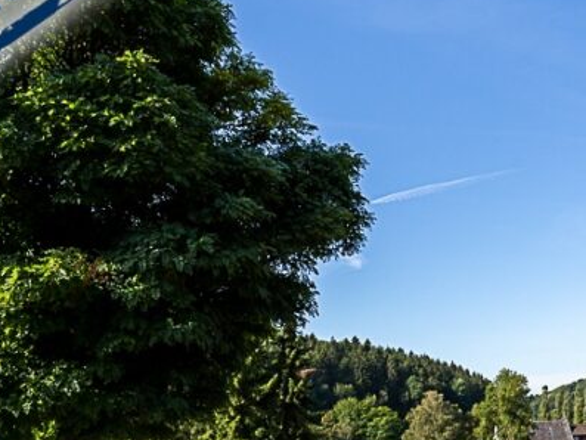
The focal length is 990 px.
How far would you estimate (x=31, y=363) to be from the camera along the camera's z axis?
9046mm

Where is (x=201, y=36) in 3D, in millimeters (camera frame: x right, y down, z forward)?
(-912, -1860, 10365)

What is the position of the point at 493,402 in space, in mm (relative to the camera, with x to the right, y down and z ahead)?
(15560, 14130, 75184)

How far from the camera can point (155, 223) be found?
959 cm

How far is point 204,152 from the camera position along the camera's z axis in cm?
932

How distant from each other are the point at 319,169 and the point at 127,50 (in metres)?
2.35

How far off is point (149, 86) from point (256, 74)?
1.82m

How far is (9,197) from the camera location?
9578 mm

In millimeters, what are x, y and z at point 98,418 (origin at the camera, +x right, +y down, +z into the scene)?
(-1805, 1857, 9363)

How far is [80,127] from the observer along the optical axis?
9030mm

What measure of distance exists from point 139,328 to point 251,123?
8.75 feet

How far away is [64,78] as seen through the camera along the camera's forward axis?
9.09 metres

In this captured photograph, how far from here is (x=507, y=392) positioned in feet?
243

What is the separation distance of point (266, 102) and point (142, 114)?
202 centimetres

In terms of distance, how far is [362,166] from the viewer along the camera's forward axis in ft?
35.1

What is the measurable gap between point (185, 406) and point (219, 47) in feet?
12.2

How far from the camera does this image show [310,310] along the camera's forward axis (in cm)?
1049

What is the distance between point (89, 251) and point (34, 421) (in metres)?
1.67
